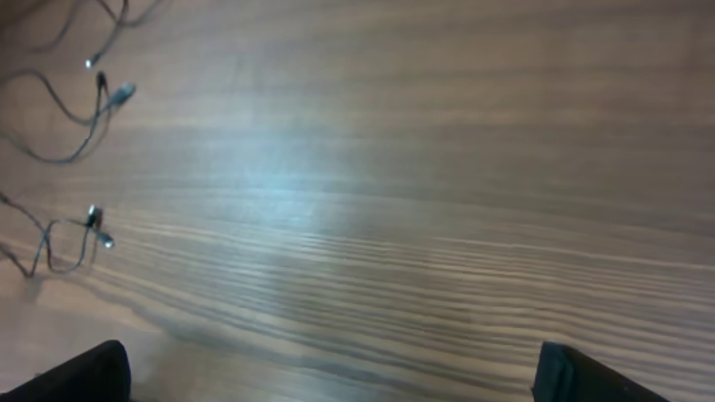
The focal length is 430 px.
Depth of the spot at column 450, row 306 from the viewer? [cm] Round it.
40 centimetres
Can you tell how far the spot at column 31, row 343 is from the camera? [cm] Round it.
59 centimetres
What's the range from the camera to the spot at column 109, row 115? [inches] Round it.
25 inches
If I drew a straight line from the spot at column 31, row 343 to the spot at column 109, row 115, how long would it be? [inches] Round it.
14 inches
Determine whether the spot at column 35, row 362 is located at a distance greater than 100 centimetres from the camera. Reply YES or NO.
NO
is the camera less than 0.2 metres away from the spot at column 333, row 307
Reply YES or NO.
NO
